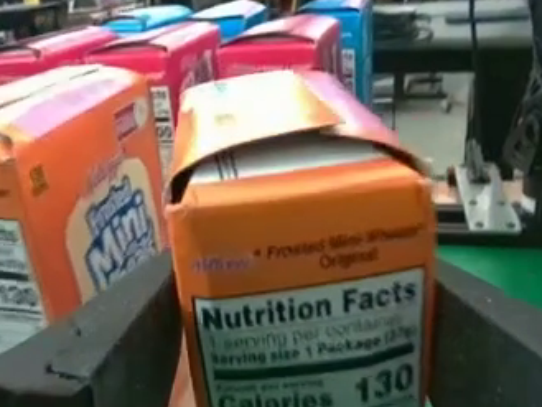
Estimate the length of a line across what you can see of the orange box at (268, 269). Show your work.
Physical size: about 3.9 cm
Endpoints: (175, 270), (432, 268)
Size in pixels = sqrt((432 - 175)^2 + (270 - 268)^2) = 257 px
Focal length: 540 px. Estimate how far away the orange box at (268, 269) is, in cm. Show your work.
Depth = focal length * physical size / size in pixels = 540 * 3.9 / 257 = 8.2 cm
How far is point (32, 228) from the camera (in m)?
0.117
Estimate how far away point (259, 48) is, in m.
0.215
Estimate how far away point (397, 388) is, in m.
0.087
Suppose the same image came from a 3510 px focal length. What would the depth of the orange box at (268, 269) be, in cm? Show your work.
Depth = focal length * physical size / size in pixels = 3510 * 3.9 / 257 = 53.3 cm
